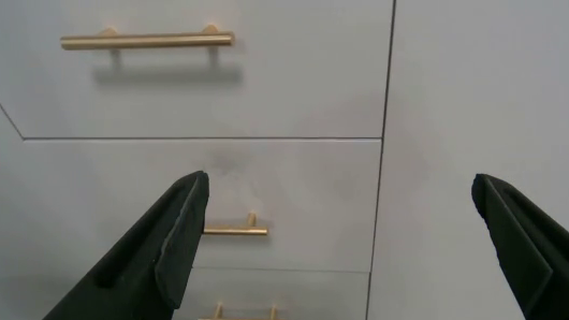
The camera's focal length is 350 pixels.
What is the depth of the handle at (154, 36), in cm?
30.3
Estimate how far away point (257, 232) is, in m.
0.459
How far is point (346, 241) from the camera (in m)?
0.498
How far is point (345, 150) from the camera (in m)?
0.391
